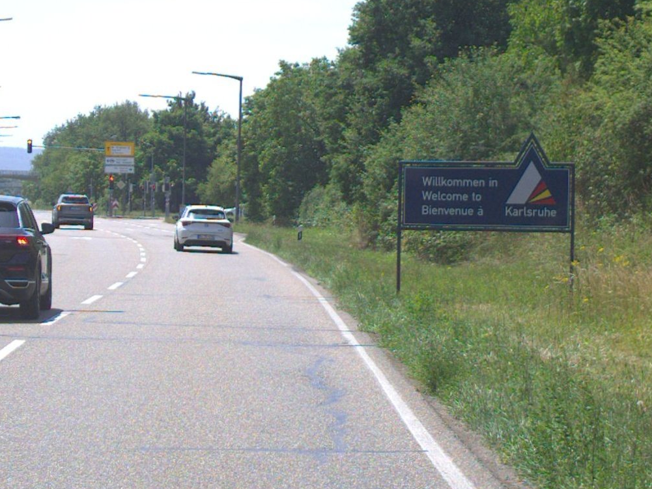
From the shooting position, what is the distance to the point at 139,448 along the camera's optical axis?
13.5 m

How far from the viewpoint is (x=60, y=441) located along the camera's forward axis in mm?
13730

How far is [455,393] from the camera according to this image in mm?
17256

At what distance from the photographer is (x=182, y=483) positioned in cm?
1180

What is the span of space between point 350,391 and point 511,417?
3.19m

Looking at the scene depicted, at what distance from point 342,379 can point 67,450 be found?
6.02 metres

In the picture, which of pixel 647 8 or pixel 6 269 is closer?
pixel 6 269

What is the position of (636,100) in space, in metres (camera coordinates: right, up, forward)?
(6.46, 2.99, 46.96)

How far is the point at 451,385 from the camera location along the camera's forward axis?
17.5m

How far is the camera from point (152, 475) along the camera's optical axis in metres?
12.2

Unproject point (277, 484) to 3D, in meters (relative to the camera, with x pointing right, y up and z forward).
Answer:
(-0.25, -1.26, 11.75)

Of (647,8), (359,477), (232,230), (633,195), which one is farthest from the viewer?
(232,230)

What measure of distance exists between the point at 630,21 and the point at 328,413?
34.6m

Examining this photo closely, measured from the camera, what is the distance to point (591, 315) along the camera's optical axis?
28.3 meters

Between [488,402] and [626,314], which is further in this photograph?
[626,314]

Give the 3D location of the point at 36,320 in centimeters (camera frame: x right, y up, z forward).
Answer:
(-343, -90, 2633)

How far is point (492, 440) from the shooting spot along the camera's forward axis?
14.2m

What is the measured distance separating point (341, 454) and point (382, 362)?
7205mm

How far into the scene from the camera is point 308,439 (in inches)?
556

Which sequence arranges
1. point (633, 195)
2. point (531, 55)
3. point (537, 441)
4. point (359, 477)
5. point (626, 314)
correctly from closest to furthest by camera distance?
point (359, 477)
point (537, 441)
point (626, 314)
point (633, 195)
point (531, 55)

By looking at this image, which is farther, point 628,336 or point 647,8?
point 647,8

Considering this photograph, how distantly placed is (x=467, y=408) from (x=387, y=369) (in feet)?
12.1

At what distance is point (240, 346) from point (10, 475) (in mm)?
10695
